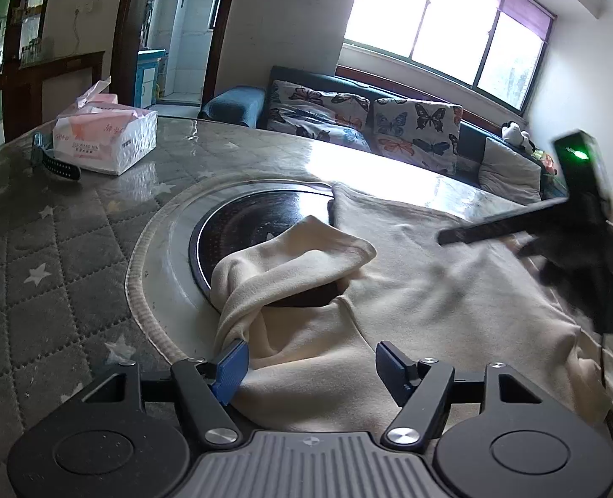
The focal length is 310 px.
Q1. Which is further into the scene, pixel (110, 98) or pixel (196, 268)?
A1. Pixel (110, 98)

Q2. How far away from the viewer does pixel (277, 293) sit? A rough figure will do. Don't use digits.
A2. Nineteen centimetres

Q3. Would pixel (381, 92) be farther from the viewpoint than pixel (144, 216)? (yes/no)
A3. Yes

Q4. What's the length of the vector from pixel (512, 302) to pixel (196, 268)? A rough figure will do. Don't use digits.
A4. Thirty centimetres

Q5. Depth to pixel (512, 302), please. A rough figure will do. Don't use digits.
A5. Twenty-six centimetres

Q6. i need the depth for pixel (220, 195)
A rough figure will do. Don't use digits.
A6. Thirty-one centimetres

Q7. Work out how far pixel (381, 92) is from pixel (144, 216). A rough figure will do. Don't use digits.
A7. One hundred ninety centimetres

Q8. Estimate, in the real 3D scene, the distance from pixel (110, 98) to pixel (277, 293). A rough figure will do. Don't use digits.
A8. Forty-seven centimetres

